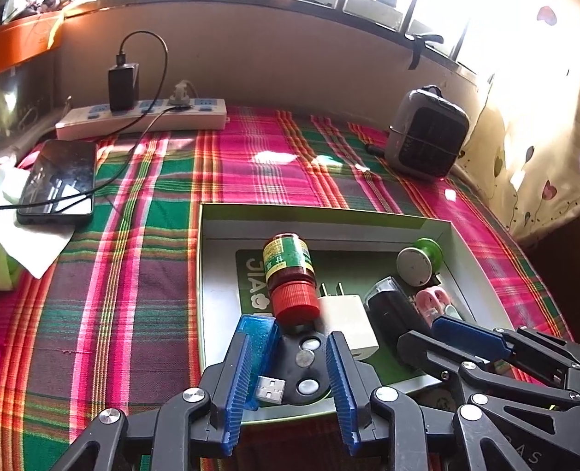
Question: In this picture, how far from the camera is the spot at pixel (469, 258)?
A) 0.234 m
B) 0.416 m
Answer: A

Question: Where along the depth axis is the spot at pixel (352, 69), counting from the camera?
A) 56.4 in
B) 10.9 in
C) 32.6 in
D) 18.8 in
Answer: D

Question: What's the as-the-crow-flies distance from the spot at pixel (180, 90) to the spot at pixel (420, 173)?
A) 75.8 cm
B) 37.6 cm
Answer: B

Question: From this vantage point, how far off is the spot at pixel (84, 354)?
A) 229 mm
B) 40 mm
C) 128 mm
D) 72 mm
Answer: C

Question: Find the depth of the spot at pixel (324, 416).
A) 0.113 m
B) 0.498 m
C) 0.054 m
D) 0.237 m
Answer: A

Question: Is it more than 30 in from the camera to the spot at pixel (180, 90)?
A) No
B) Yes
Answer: A

